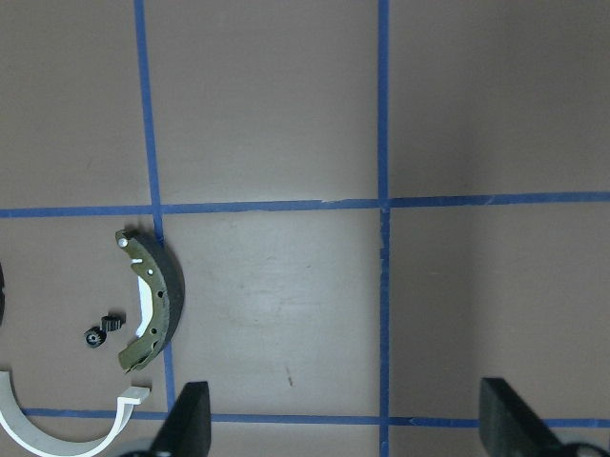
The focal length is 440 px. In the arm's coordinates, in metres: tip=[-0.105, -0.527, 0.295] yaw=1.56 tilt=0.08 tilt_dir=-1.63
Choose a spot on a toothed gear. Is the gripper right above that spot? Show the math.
Toothed gear: at (93, 335)
Going straight down, the gripper lands at: (346, 252)
Gap right in the picture ~ -0.282 m
Gap up in the picture ~ -0.092 m
Picture right, in the arm's axes = (cos(yaw), sin(yaw)) = (cos(1.56), sin(1.56)) = (0.011, 1.000)
Picture up, in the arm's axes = (-sin(yaw), cos(yaw)) = (-1.000, 0.011)
Move = gap right * picture right + gap up * picture up = -0.282 * (0.011, 1.000) + (-0.092) * (-1.000, 0.011) = (0.089, -0.283) m
Goal = tip + move = (-0.105, -0.527) + (0.089, -0.283) = (-0.016, -0.810) m
Length of the move = sqrt(0.089**2 + (-0.283)**2) = 0.297 m
Lined up (within 0.02 m)? 0.297 >= 0.02, so no
